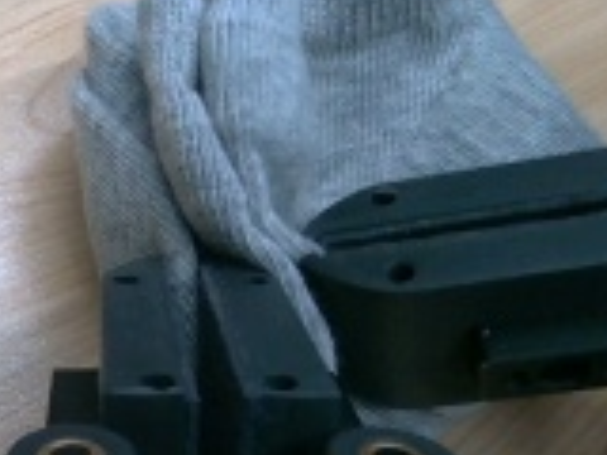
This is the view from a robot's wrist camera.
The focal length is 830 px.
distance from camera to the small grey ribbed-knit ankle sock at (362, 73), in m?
Estimated at 0.11 m.
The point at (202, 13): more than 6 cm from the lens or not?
Yes.
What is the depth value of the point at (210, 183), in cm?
I'd estimate 9 cm.
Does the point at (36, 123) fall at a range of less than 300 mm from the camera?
Yes.
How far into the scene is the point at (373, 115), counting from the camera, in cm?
About 11 cm from the camera.
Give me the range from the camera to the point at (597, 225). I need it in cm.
Somewhere near 9 cm.
